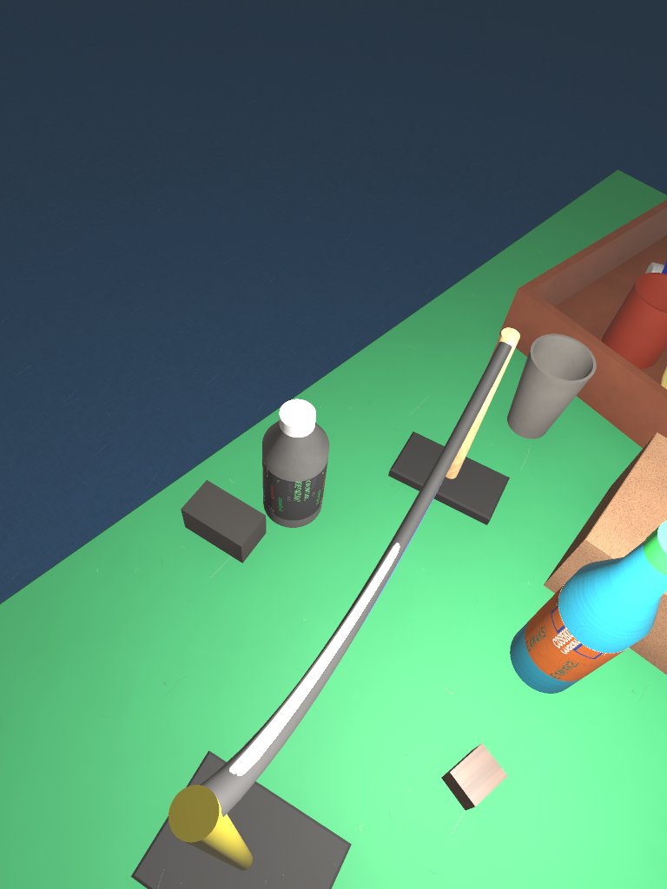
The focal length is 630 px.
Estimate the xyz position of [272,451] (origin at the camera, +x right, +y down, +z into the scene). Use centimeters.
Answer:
(-5.2, 0.5, 52.9)

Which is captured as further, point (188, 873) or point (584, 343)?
point (584, 343)

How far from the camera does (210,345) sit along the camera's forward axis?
156.7 cm

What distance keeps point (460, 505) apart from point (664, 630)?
204mm

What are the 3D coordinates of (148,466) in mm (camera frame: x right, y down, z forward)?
(-399, 48, 1350)

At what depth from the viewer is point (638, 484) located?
0.55 metres

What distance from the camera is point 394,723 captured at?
515 millimetres

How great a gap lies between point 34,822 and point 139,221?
1.68m

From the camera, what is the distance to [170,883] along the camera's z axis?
0.43 meters

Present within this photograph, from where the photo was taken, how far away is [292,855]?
445 mm

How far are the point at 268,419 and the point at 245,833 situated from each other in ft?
1.26

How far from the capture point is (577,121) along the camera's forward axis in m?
2.38

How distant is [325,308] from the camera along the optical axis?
1676mm

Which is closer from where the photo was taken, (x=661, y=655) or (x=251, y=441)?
(x=661, y=655)

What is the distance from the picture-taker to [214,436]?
4.624 feet

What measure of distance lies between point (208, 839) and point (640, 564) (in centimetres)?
31.6

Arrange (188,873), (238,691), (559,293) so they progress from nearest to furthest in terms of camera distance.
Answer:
(188,873) < (238,691) < (559,293)
